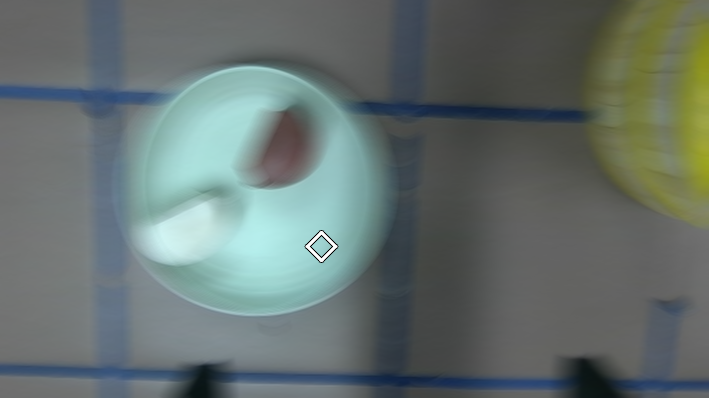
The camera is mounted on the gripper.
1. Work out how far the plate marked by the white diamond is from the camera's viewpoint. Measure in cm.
about 47.2 cm
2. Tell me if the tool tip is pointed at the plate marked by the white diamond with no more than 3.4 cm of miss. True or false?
false
